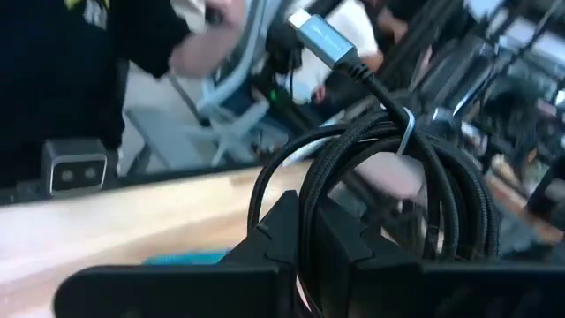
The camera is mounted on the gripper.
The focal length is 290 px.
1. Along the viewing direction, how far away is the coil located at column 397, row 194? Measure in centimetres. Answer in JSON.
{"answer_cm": 28.8}
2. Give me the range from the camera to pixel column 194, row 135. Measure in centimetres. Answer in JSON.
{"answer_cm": 150.7}
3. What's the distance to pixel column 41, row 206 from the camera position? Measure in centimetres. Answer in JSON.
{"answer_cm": 25.6}
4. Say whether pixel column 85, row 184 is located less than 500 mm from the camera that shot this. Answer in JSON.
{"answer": true}
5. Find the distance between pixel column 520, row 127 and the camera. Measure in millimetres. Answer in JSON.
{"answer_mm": 1291}
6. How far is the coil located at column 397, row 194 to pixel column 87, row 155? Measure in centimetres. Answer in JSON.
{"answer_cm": 29.5}
